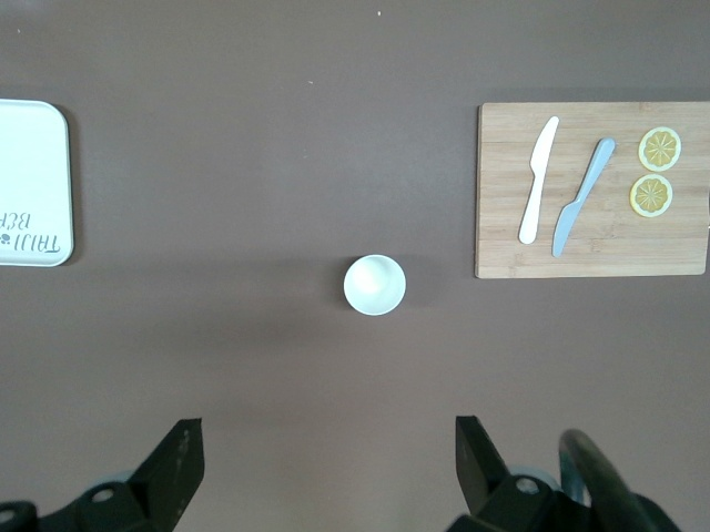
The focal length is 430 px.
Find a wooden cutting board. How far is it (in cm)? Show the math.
Location: (612, 243)
Edge pixels: (592, 103), (592, 275)
Size in pixels = 275 - 103 = 172 px
Actual size ≈ 23.7 cm
Distance from the camera = focal length * actual size / size in pixels = 430 * 23.7 / 172 = 59.2 cm
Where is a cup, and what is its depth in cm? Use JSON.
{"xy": [375, 282], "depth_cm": 61.2}
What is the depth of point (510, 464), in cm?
66.1
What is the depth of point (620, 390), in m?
0.649
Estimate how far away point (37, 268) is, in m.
0.598
